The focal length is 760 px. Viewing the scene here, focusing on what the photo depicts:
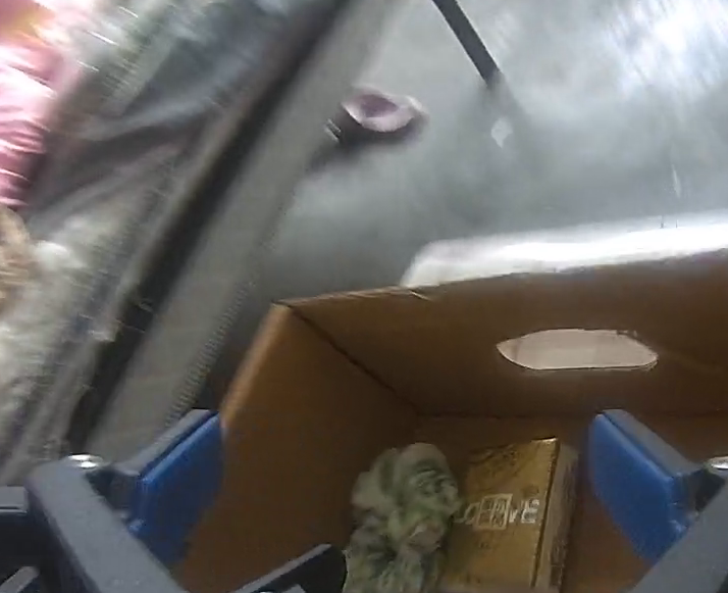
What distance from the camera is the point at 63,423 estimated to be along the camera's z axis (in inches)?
25.75

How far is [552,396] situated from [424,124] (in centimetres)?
115.2

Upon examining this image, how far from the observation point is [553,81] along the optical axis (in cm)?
128.3

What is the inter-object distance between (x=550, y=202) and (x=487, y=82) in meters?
0.412

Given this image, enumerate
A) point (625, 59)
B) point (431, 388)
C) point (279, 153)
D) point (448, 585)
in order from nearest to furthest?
point (448, 585) < point (431, 388) < point (279, 153) < point (625, 59)

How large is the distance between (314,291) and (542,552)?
1028 mm

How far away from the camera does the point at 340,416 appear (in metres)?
0.394

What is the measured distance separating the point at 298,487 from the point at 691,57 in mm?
1028

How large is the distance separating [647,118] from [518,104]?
27.9 centimetres

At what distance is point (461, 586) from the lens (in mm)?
318

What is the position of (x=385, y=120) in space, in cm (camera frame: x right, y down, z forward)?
(4.1, -34.4, 147.5)

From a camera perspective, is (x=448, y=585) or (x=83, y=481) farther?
(x=448, y=585)

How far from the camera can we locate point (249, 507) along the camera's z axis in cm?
35.0

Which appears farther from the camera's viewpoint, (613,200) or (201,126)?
(613,200)

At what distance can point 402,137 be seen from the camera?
1.459 m

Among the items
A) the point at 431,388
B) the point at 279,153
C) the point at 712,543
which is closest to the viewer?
the point at 712,543

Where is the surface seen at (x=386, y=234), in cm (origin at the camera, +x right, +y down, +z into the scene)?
(3.9, -10.5, 129.2)

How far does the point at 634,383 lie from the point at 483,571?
0.344 feet

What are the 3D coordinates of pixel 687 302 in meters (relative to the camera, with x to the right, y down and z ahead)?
(0.116, 0.003, 0.257)

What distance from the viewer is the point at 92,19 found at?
3.346 ft

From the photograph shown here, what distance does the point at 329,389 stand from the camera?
39.1cm

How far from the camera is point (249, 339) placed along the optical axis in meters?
1.328
